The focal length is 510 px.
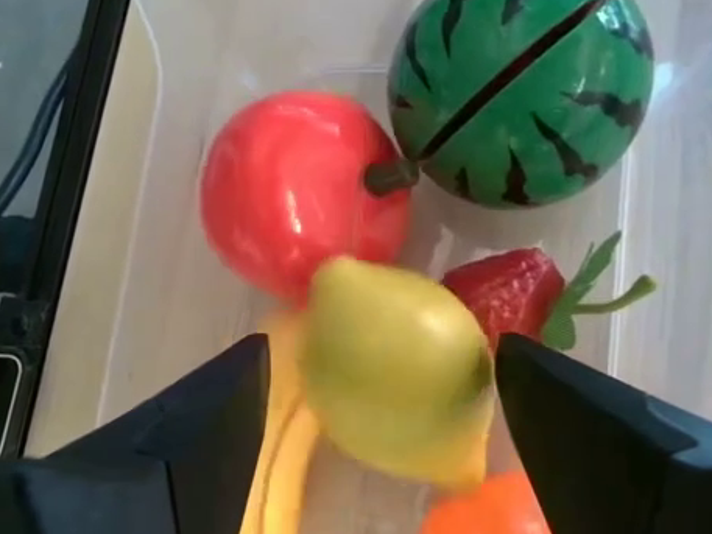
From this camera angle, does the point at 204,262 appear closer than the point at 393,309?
No

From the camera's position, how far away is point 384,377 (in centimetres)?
9.8

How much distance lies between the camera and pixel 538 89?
0.11 metres

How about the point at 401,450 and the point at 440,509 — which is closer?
the point at 401,450

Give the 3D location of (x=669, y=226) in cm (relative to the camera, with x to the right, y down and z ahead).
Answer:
(9.9, -1.3, 16.2)

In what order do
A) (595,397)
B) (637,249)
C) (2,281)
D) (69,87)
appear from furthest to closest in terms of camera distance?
(69,87), (2,281), (637,249), (595,397)

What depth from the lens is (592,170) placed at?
0.13m

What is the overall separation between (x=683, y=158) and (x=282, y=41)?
15.3 cm

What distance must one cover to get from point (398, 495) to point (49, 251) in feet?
0.54

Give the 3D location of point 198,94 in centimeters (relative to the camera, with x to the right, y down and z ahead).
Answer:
(-6.7, -7.3, 21.1)

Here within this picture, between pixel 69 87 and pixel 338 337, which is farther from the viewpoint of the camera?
pixel 69 87

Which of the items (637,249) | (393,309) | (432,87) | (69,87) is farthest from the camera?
(69,87)

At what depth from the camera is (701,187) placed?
0.533 feet

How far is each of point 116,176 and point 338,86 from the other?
101 mm

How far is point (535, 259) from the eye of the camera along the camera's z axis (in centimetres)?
13.2

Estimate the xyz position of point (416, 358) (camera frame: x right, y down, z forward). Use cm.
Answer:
(1.1, 1.7, 9.6)

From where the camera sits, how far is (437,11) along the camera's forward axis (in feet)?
0.41

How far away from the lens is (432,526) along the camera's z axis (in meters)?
0.13

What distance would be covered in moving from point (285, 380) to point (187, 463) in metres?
0.07

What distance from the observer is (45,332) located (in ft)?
0.65

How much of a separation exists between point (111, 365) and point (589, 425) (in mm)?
177

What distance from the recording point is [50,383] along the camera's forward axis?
19.5 cm

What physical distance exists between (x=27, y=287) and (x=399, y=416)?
169 mm
